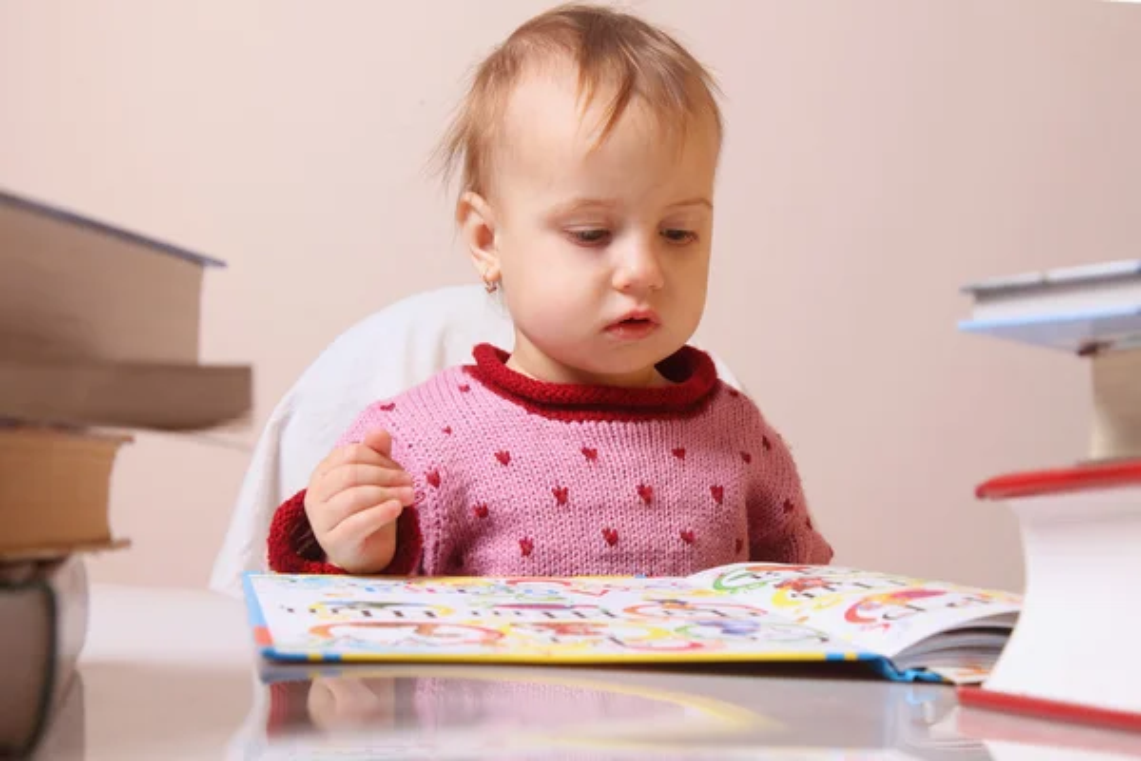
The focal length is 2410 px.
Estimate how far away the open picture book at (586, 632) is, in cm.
77.0
